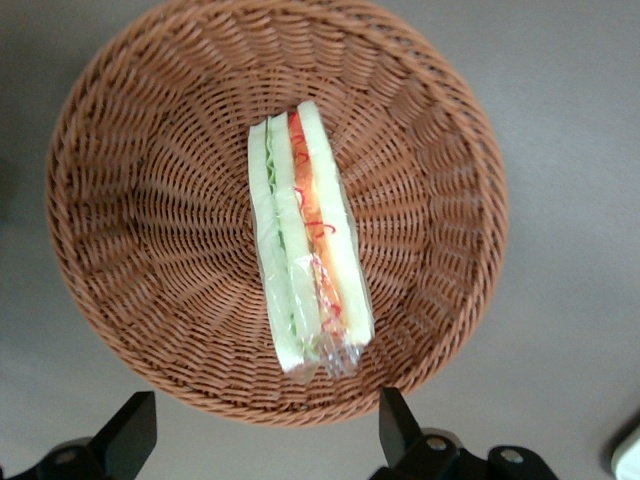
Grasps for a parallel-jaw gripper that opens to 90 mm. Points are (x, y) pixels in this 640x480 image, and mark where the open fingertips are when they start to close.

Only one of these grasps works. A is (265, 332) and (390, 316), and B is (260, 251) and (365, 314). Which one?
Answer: A

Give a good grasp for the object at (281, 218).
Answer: [[250, 284], [380, 279]]

